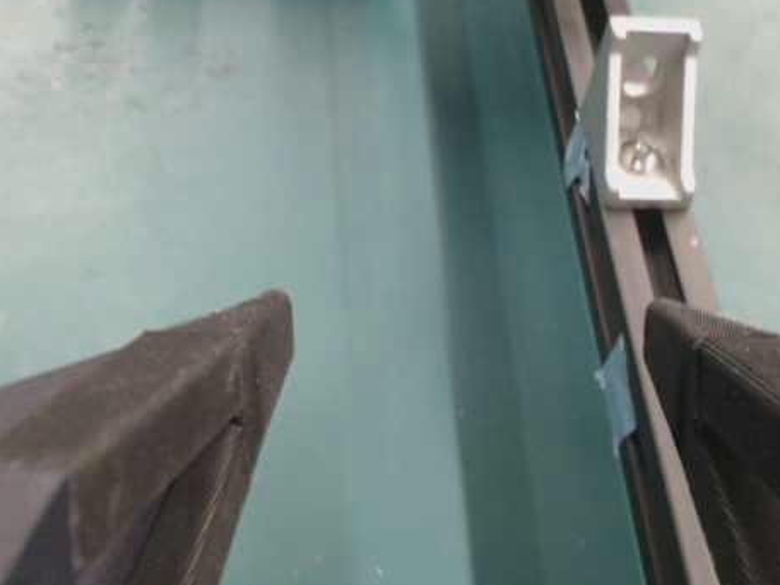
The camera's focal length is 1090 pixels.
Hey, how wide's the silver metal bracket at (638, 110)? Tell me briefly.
Just about 2.4 centimeters.

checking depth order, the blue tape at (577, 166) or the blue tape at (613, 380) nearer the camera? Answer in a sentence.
That's the blue tape at (613, 380).

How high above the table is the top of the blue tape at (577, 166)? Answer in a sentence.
Its top is 3.3 centimeters up.

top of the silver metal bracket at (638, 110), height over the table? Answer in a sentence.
Its top is 6.2 centimeters up.

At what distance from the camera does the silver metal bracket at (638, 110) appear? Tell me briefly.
23.2 centimeters from the camera.

